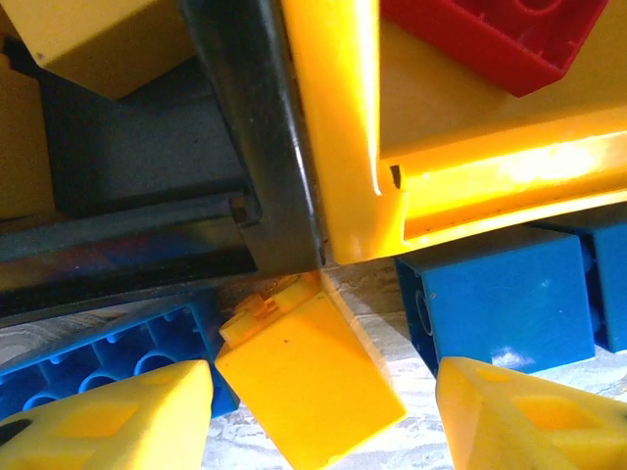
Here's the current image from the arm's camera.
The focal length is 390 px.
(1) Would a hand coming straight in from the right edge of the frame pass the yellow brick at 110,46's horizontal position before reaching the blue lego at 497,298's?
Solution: no
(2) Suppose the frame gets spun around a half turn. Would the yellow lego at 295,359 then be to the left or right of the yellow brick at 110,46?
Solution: left
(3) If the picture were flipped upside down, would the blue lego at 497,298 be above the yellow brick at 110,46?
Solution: yes
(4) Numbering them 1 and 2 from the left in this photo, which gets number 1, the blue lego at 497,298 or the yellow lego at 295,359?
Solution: the yellow lego
